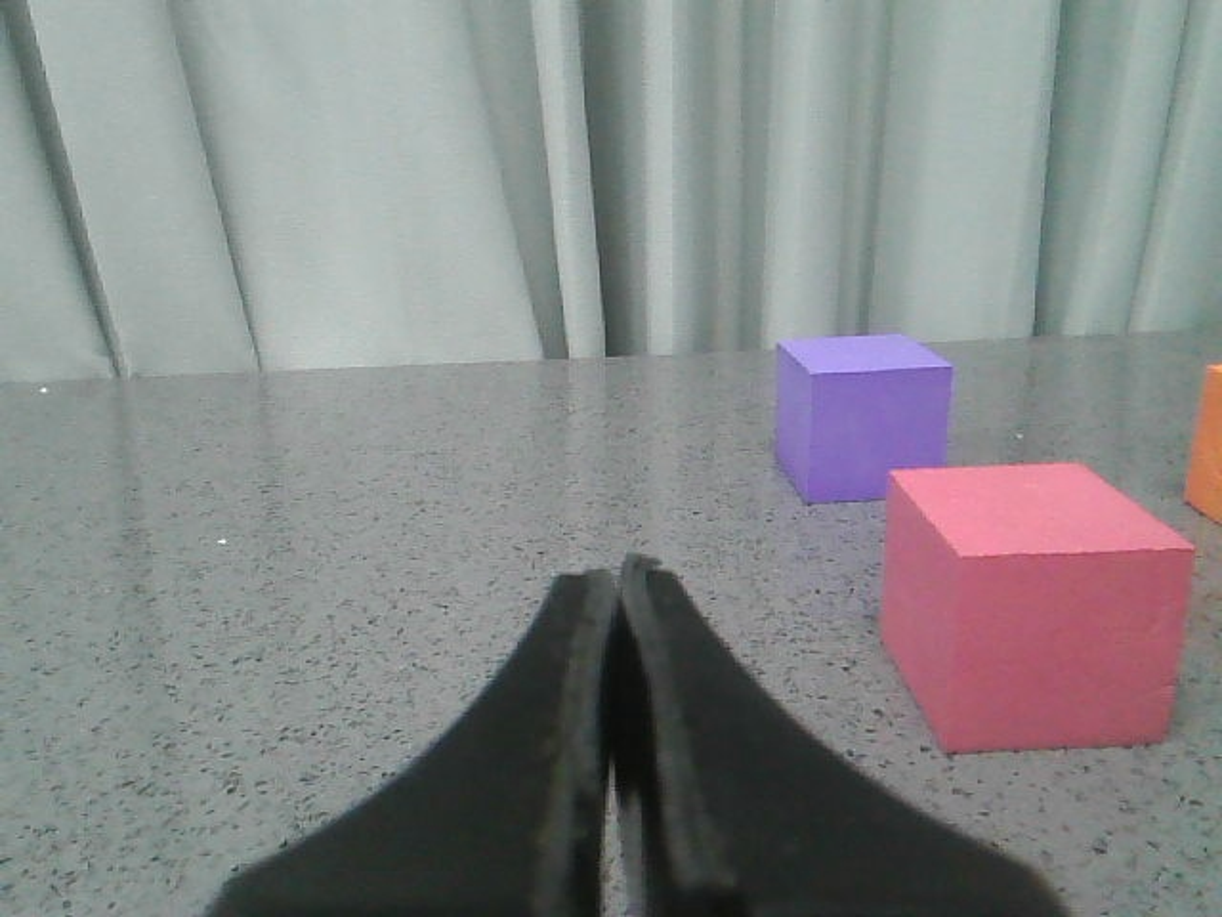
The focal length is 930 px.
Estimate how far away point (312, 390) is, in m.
0.61
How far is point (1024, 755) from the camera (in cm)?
24.9
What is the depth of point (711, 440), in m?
0.49
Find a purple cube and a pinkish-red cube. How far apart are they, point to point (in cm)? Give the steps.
Purple cube: pixel (860, 413), depth ≈ 39.6 cm
Pinkish-red cube: pixel (1032, 602), depth ≈ 23.7 cm
Offset in the image plane ≈ 4.8 cm
Depth offset = 39.6 − 23.7 = 15.9 cm
Straight-line distance = √(offset in the image plane² + depth offset²) = √(4.8² + 15.9²) = 16.6 cm
